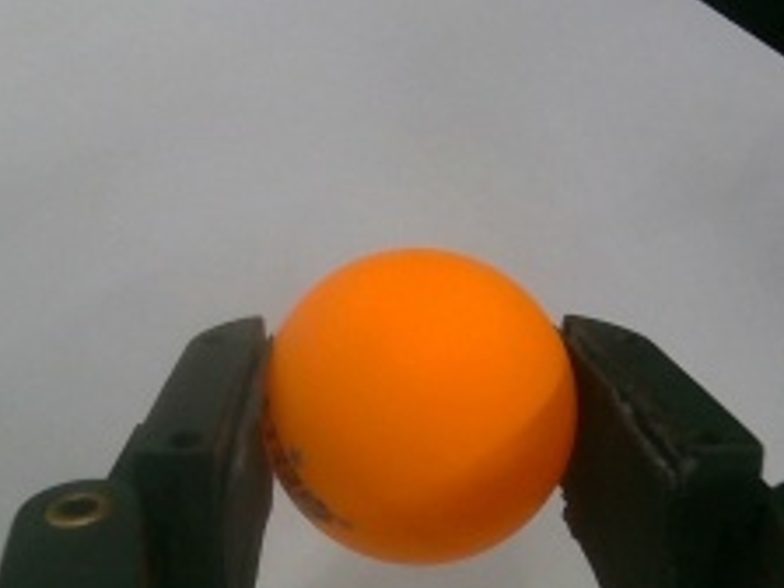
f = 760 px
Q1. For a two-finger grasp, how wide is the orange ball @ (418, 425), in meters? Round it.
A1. 0.03 m

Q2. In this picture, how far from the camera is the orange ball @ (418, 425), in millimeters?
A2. 73 mm

